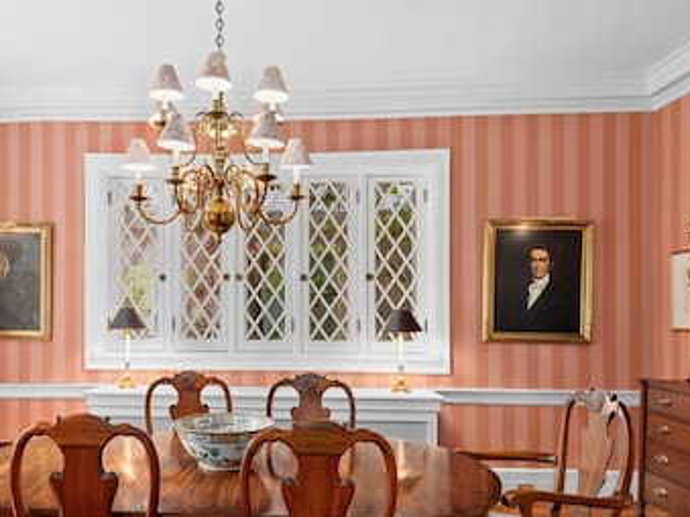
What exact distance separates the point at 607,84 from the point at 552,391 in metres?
2.16

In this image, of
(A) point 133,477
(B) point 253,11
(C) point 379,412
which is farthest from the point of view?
(C) point 379,412

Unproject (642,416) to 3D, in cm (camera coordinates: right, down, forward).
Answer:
(166, 91, 405)

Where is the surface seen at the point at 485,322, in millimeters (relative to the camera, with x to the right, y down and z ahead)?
(985, 472, 5032)

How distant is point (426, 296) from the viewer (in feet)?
16.6

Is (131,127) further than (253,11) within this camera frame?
Yes

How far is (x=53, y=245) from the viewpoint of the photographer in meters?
4.95

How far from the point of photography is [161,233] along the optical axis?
502 centimetres

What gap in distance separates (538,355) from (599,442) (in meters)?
2.45

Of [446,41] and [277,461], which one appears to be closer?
[277,461]

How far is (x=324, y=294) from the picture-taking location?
5040 mm

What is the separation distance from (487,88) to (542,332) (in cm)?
176

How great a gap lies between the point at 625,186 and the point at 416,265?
1558mm

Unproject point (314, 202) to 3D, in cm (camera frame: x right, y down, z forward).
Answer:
(-24, -40, 510)

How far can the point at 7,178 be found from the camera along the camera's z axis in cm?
499

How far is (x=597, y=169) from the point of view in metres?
5.19

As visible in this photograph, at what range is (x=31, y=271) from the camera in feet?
16.2

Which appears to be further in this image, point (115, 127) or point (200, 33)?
point (115, 127)

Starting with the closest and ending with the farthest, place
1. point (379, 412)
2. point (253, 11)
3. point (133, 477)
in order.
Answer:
point (133, 477) < point (253, 11) < point (379, 412)

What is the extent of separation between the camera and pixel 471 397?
4988 mm

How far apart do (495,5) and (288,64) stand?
1378mm

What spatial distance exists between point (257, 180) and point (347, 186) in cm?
245

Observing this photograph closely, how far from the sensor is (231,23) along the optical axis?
12.9 ft
